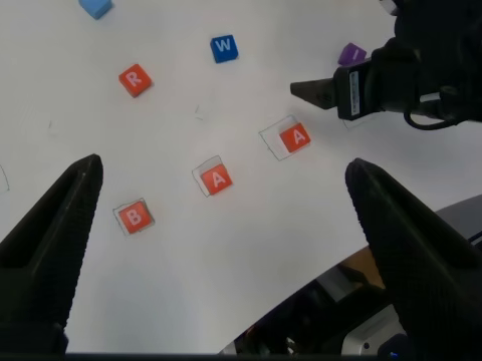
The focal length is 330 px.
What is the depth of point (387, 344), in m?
0.419
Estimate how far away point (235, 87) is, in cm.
44.3
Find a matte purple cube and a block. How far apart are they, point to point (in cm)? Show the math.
Matte purple cube: at (355, 50), depth ≈ 46.3 cm
Block: at (224, 44), depth ≈ 43.0 cm
Offset in the image plane ≈ 19.2 cm
Depth offset = 46.3 - 43.0 = 3.3 cm
Straight-line distance = √(offset in the image plane² + depth offset²) = √(19.2² + 3.3²) = 19.5 cm
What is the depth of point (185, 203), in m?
0.413
